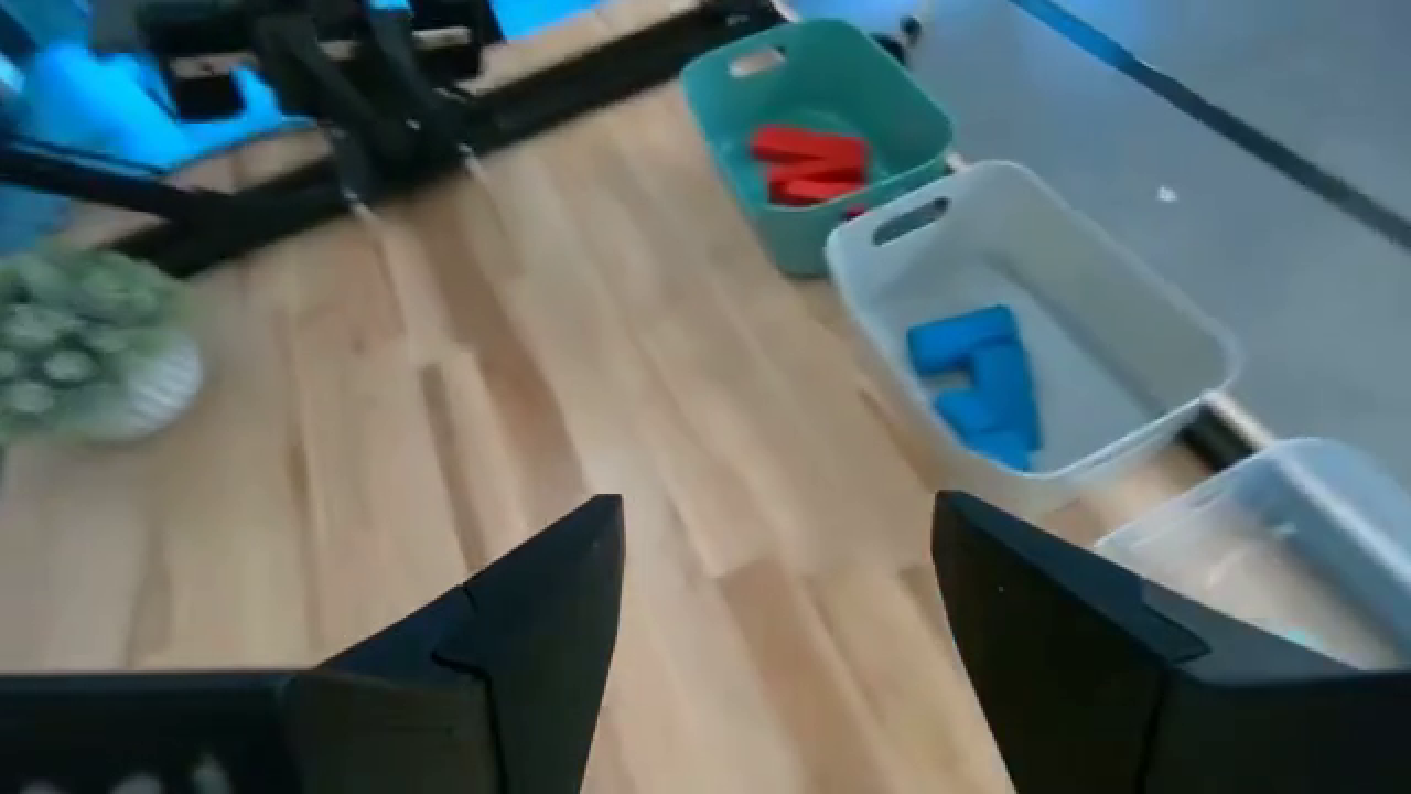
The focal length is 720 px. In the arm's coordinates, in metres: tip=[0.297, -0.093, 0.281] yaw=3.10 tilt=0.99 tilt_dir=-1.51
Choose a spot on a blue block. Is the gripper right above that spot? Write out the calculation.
Blue block: at (942, 340)
Going straight down, the gripper lands at: (830, 788)
Gap right in the image ≈ 0.089 m
Gap up in the image ≈ 0.239 m
Image right, in the arm's axes = (cos(yaw), sin(yaw)) = (cos(3.10), sin(3.10)) = (-0.999, 0.042)
Image up, in the arm's axes = (-sin(yaw), cos(yaw)) = (-0.042, -0.999)
Move = gap right · image right + gap up · image up = 0.089 · (-0.999, 0.042) + 0.239 · (-0.042, -0.999) = (-0.099, -0.235) m
Target = tip + move = (0.297, -0.093) + (-0.099, -0.235) = (0.198, -0.328) m
Length of the move = √((-0.099)² + (-0.235)²) = 0.255 m
Lined up (within 0.02 m)? 0.255 ≥ 0.02, so no
